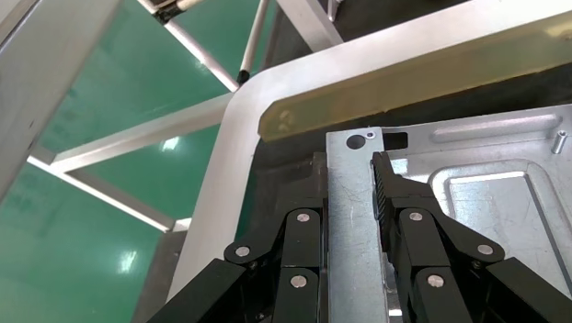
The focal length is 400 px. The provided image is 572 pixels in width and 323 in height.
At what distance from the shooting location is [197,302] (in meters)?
0.092

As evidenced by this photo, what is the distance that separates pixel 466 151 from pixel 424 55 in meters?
0.106

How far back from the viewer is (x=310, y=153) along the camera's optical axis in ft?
0.973

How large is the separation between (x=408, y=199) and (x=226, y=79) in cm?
103.1

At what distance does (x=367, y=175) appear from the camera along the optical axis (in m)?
0.158

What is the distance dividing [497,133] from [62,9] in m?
0.227

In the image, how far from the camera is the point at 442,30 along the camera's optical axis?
0.353 meters

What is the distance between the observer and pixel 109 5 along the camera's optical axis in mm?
231

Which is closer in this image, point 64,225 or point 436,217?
point 436,217

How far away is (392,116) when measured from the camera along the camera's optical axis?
0.268 m

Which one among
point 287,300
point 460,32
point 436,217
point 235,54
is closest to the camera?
point 287,300

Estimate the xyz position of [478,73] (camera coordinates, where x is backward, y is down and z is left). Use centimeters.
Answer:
(-24.4, -5.6, -12.3)

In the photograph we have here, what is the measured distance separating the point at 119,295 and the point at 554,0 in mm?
1176

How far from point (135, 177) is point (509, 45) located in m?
1.088

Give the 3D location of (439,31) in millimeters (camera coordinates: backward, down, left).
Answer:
(-355, -120, -141)

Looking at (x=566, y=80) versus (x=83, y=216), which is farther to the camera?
(x=83, y=216)

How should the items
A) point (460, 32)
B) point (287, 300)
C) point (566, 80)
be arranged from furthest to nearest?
point (460, 32) > point (566, 80) > point (287, 300)

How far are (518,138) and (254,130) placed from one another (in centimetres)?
26.9

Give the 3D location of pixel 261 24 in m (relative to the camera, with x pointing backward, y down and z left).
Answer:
(-1.244, -0.422, 0.071)

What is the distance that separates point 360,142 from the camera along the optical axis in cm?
17.6

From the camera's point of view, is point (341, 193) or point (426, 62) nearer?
point (341, 193)

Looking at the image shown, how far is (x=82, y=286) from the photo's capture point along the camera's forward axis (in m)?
1.073

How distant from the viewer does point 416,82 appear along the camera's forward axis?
0.271 meters
